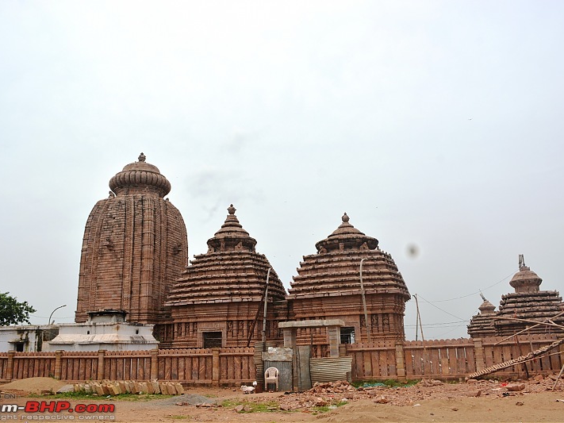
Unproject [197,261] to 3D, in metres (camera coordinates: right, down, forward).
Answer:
(-5.23, 3.11, 33.79)

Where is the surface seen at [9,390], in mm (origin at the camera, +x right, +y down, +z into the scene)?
(-10528, 6941, 21053)

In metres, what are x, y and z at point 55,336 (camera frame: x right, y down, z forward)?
(-13.54, 7.52, 32.59)

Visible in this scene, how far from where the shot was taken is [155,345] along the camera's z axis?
106 ft

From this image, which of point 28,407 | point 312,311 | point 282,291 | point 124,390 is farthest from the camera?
point 282,291

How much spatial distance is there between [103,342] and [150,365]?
702 cm

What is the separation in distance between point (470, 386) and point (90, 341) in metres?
20.4

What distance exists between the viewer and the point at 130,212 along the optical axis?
1472 inches

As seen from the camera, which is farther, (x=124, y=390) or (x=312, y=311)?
(x=312, y=311)

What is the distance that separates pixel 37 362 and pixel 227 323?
10.1 m

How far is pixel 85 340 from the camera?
99.0 ft

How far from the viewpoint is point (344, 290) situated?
28664 mm

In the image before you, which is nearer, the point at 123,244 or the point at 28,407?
the point at 28,407

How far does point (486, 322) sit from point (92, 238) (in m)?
32.5

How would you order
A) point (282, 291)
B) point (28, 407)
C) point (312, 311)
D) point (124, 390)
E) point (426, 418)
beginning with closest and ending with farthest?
point (426, 418) < point (28, 407) < point (124, 390) < point (312, 311) < point (282, 291)

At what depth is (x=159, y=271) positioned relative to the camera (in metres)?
36.6

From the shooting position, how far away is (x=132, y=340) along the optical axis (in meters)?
30.4

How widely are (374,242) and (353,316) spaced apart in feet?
17.9

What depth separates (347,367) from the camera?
20.5 m

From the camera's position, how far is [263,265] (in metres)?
34.3

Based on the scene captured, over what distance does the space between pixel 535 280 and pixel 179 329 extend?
2452cm

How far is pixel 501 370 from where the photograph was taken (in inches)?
805

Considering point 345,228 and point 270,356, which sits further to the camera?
point 345,228
